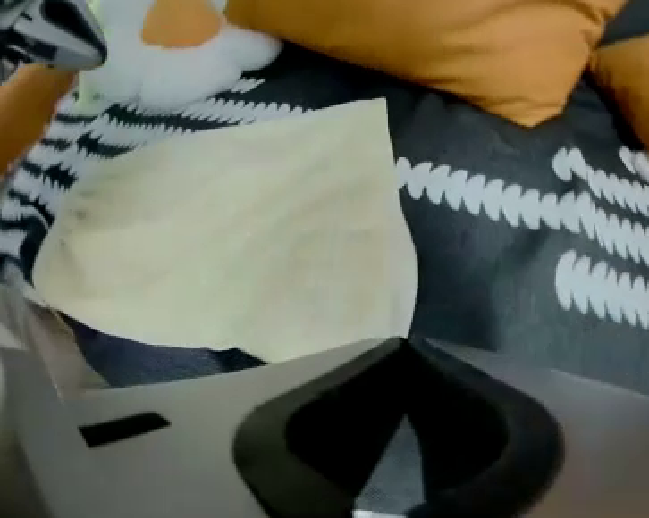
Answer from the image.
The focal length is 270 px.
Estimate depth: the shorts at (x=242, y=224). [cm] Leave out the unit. 27.4
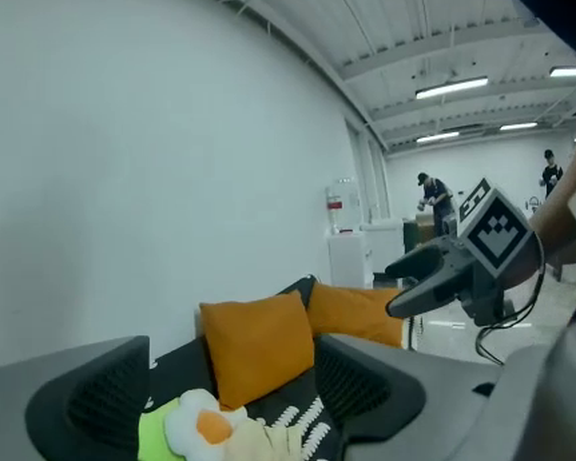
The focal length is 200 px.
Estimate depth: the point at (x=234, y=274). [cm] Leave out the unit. 96.8
